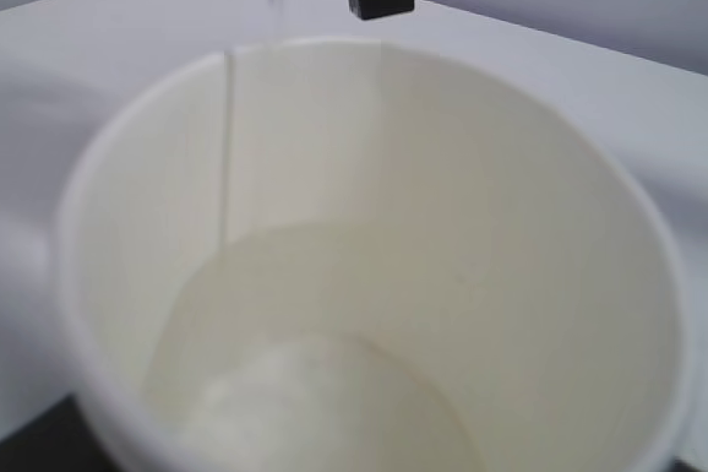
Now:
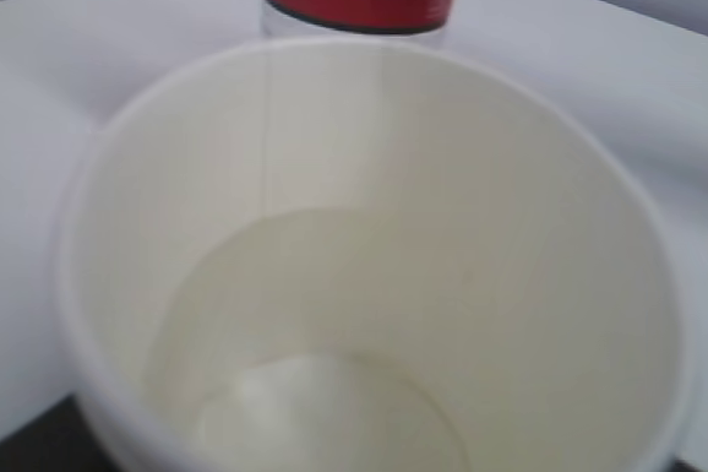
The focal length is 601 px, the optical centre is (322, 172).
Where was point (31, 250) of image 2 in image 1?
out of view
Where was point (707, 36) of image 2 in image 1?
[563, 37]
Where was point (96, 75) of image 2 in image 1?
out of view
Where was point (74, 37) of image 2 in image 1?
out of view
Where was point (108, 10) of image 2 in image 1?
out of view
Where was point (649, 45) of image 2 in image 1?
[508, 51]
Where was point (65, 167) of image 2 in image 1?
out of view
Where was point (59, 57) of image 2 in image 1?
out of view
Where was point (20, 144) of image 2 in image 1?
out of view
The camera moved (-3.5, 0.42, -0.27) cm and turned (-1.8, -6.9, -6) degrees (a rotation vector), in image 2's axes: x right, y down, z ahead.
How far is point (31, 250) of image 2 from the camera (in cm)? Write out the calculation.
Same point in image 1: out of view, so can't triangulate
Depth ≈ 21.2 cm
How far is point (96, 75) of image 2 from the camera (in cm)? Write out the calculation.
Same point in image 1: out of view, so can't triangulate
Depth ≈ 31.7 cm
